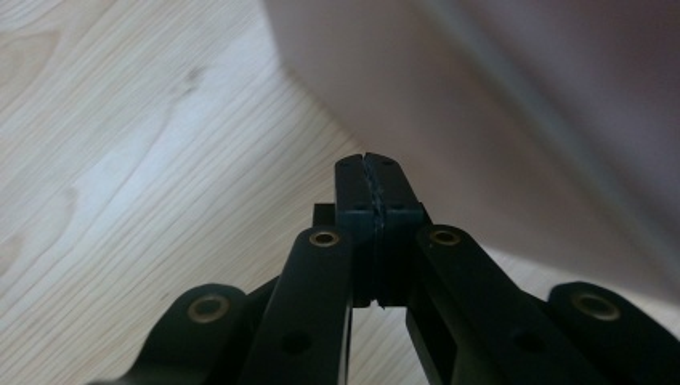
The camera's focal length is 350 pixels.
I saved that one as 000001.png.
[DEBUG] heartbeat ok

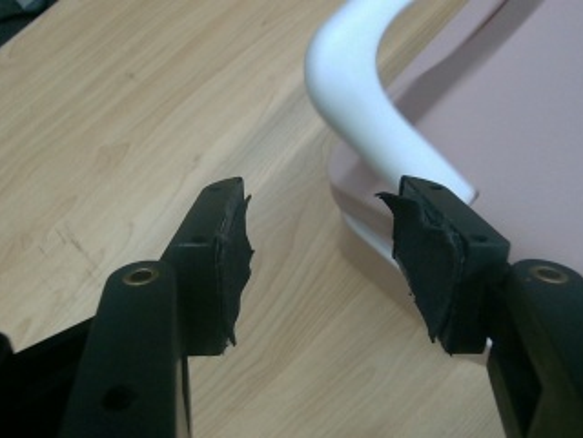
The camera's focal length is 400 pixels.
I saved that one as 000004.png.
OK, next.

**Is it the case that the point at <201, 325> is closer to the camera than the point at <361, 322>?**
Yes.

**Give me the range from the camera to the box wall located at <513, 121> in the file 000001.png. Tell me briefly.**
Depth: 18.2 cm.

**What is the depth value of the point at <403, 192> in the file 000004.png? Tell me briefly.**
The depth is 11.6 cm.

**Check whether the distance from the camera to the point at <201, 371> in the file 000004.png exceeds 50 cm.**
No.

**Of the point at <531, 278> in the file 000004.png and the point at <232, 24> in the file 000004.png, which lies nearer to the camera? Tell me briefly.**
The nearer one is the point at <531, 278> in the file 000004.png.

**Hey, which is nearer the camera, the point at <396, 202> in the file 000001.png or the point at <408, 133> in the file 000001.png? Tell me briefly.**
The point at <396, 202> in the file 000001.png sits closer.

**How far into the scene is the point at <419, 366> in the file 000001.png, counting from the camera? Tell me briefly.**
Its depth is about 17.6 cm.

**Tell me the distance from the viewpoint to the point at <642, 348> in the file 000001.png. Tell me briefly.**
Looks like 5.3 cm.

